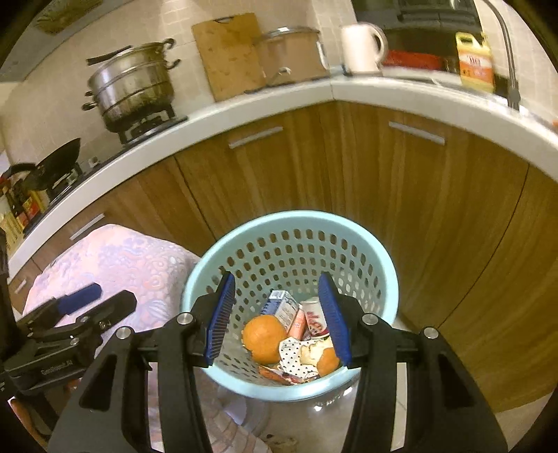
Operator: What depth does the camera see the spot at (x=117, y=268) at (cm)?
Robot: It's about 24.7 cm away.
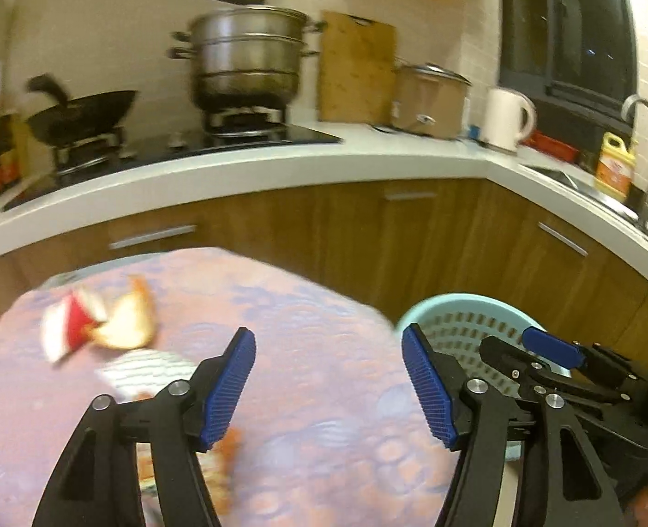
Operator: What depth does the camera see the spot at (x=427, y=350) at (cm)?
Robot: It's about 9.3 cm away.
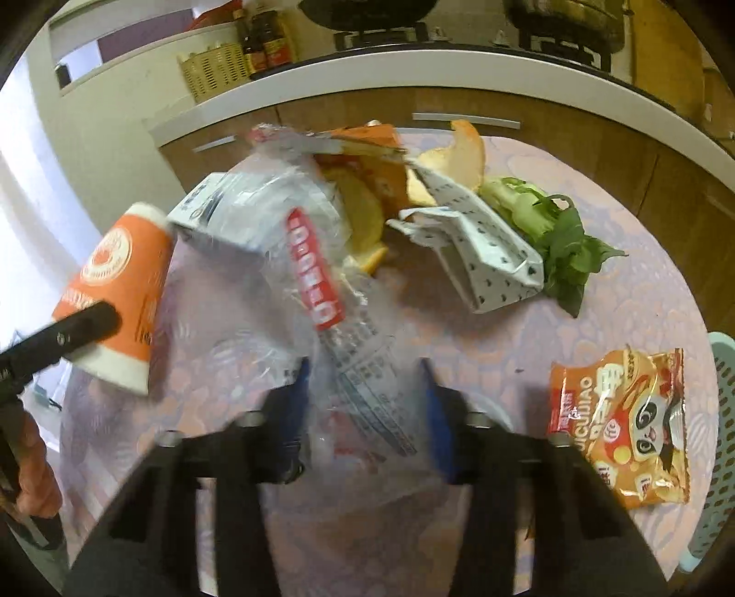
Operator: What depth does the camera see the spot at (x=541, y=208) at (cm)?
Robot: It's about 13.5 cm away.
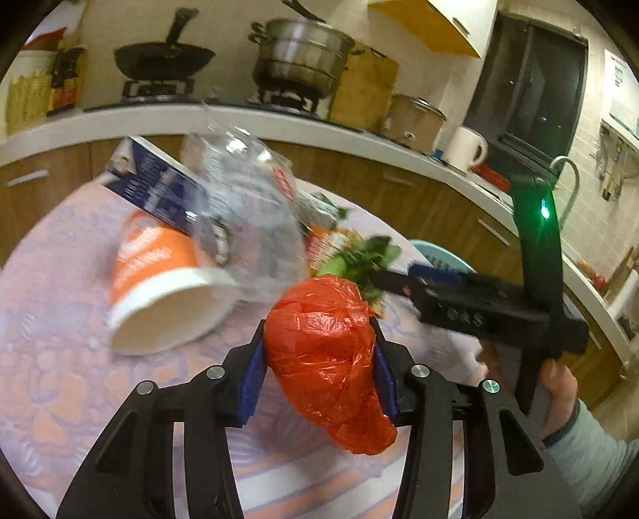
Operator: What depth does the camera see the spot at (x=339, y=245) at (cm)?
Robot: It's about 22.3 cm away.
